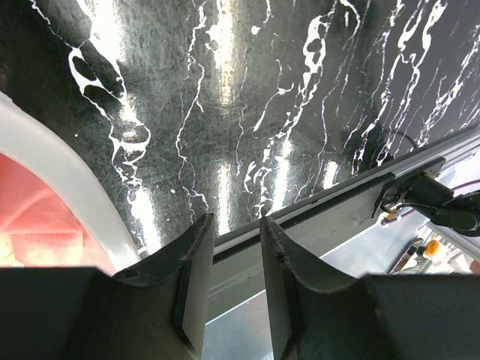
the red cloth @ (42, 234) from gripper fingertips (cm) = 9.4
